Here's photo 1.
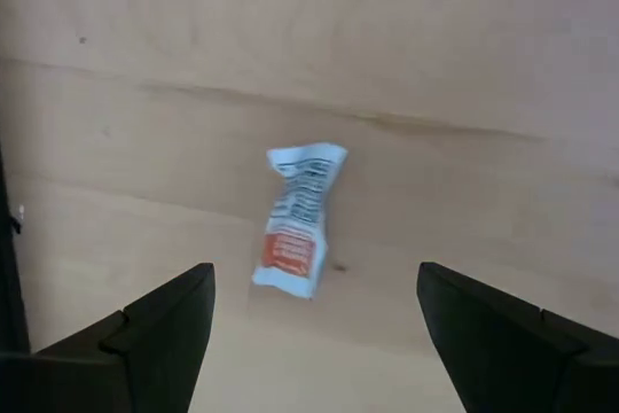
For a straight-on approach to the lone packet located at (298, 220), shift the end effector 0.003 metres left and 0.001 metres up.
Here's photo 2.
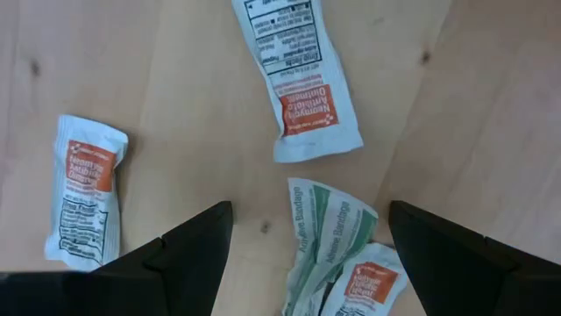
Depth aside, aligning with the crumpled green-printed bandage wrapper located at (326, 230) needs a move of 0.006 metres right and 0.006 metres down.
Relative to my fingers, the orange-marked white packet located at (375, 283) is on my right.
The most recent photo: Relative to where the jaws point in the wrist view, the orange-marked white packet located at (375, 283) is 0.027 metres down.
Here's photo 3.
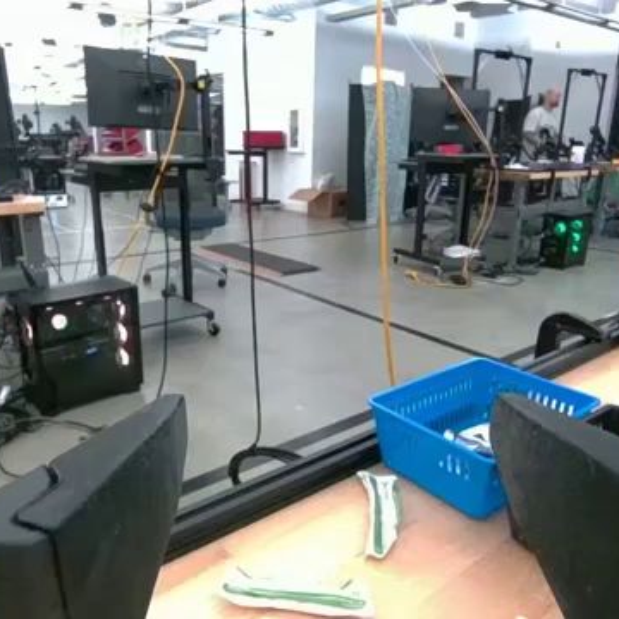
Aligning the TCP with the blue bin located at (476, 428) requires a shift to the right.
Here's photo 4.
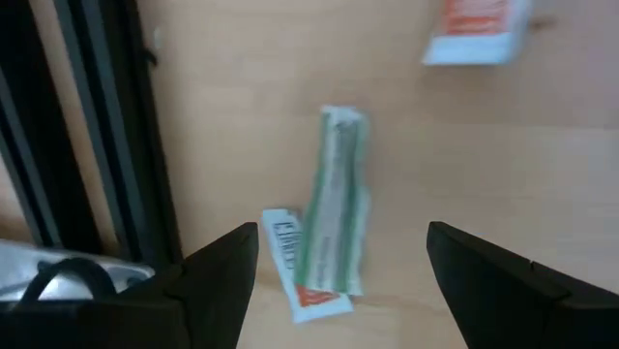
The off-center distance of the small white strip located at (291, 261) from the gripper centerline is 0.021 metres left.
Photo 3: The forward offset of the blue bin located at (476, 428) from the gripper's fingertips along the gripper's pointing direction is 0.304 metres.
